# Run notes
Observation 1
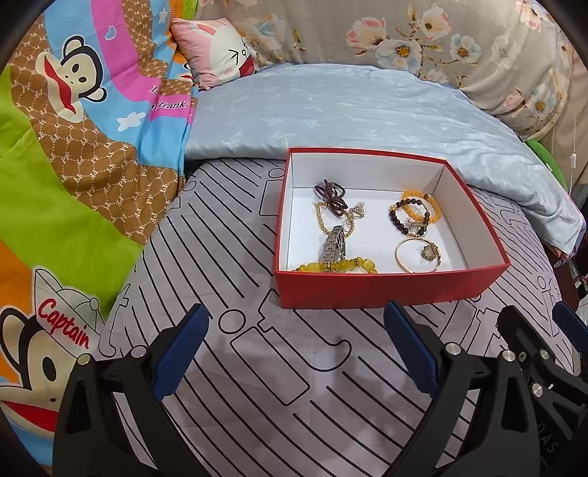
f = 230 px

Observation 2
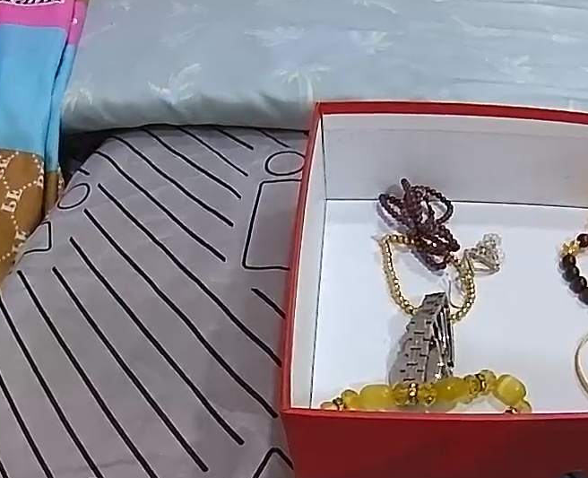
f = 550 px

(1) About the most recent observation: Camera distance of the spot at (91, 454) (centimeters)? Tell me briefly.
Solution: Close to 21.1 cm.
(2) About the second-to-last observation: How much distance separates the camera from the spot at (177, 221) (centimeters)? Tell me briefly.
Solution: Somewhere near 28.2 cm.
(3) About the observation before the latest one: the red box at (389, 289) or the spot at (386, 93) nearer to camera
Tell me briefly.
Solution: The red box at (389, 289).
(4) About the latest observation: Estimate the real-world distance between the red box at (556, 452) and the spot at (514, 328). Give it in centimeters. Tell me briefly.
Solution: Estimated: 9.5 cm.
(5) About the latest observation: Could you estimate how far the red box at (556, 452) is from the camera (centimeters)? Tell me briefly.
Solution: The camera is 15.5 cm from the red box at (556, 452).
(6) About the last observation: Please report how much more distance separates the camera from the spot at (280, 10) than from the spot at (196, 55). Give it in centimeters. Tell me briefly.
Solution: About 6.2 cm further away.
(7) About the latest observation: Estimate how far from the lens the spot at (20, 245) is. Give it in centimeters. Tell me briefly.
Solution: I'd estimate 35.7 cm.
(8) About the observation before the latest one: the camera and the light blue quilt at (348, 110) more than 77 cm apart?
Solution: No
